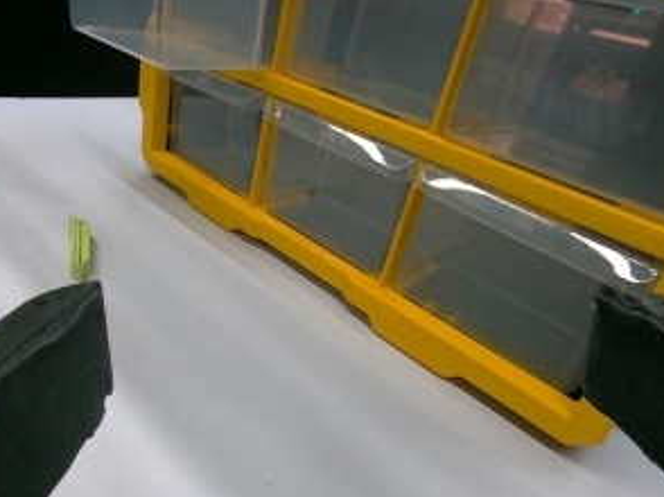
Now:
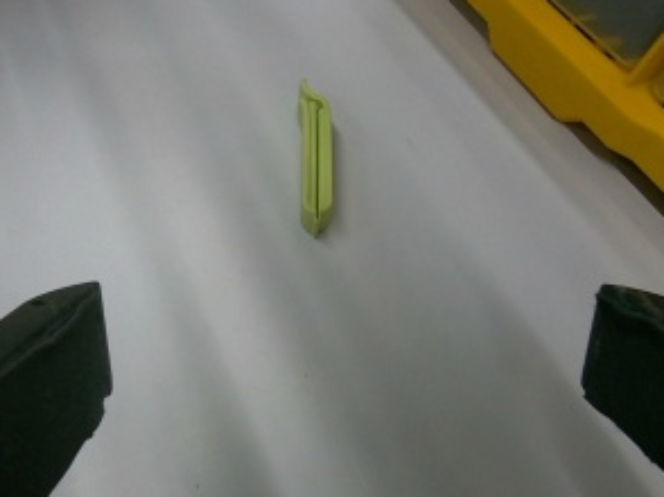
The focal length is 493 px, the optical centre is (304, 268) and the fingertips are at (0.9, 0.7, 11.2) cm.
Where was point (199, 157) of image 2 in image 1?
[2, 252]
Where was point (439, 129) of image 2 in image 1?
[159, 237]
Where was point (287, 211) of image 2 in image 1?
[62, 272]
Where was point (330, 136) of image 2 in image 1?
[88, 233]
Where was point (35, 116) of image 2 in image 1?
out of view
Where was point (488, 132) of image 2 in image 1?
[188, 237]
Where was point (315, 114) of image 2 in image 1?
[79, 227]
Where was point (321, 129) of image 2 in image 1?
[82, 230]
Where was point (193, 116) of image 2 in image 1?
out of view
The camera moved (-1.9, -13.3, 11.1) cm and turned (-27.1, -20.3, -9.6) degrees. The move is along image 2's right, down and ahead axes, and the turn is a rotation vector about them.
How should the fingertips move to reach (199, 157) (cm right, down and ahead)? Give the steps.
Match in image 1: (2, 252)
Lens distortion: small
With the camera's turn undone = (2, 252) rotated by (27.1, 20.3, 9.6) degrees = (208, -24)
Disparity in y = -24 - 157 = -181 px
Pixels from centre = -24 - 268 = -292 px
Depth = (focal length · move down - pixels from centre · move ahead) / disparity = (493 · (-13.3) - (-292) · 11.1) / (-181) = (-6556.9 - (-3241.2)) / (-181) = -3315.7 / (-181) = 18.3 cm
Right of the camera = (x - centre x) · depth / focal length = (199 - 304) · 18.3 / 493 = -3.9 cm
Down from the camera = (y - centre y) · depth / focal length = (157 - 268) · 18.3 / 493 = -4.1 cm
Offset = (right, down, depth) - fingertips = (-3.9, -4.1, 18.3) - (0.9, 0.7, 11.2) = (-4.8, -4.8, 7.1) cm
Between the fingers? no
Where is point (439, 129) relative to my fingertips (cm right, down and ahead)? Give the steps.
Match in image 1: (159, 237)
Lens distortion: small
With the camera's turn undone = (159, 237) rotated by (27.1, 20.3, 9.6) degrees = (361, -32)
Disparity in y = -32 - 129 = -161 px
Pixels from centre = -32 - 268 = -300 px
Depth = (focal length · move down - pixels from centre · move ahead) / disparity = (493 · (-13.3) - (-300) · 11.1) / (-161) = (-6556.9 - (-3330)) / (-161) = -3226.9 / (-161) = 20.0 cm
Right of the camera = (x - centre x) · depth / focal length = (439 - 304) · 20.0 / 493 = 5.5 cm
Down from the camera = (y - centre y) · depth / focal length = (129 - 268) · 20.0 / 493 = -5.6 cm
Offset = (right, down, depth) - fingertips = (5.5, -5.6, 20.0) - (0.9, 0.7, 11.2) = (4.6, -6.3, 8.8) cm
Between the fingers? no
